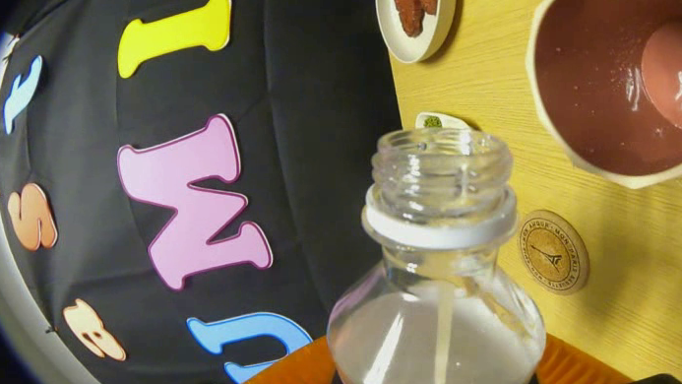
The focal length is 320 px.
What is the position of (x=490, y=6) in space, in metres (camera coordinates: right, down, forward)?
(0.126, -0.207, 0.235)

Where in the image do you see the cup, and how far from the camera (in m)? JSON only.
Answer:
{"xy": [632, 73], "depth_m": 0.102}

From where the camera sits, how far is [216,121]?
0.634 m

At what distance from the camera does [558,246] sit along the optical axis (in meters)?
0.241

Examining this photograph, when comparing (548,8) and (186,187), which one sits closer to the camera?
(548,8)

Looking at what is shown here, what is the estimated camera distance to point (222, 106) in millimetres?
632

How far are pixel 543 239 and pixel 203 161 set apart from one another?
0.632 meters

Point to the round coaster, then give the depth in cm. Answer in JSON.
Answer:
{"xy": [553, 252], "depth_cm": 25.0}

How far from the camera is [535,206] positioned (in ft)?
0.886

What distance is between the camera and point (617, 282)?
0.177 m

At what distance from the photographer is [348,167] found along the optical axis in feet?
2.177

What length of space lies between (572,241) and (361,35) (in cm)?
62.7

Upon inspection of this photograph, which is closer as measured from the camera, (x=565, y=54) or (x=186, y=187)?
(x=565, y=54)

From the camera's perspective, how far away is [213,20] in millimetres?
606

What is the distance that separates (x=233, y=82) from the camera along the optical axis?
627mm

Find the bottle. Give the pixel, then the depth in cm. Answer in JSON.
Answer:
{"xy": [435, 319], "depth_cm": 7.9}

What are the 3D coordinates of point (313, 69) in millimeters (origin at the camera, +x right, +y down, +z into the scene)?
(-72, -290, 636)

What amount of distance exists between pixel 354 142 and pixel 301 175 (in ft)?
0.438

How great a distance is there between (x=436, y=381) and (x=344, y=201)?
598 mm

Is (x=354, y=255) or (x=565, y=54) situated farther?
(x=354, y=255)
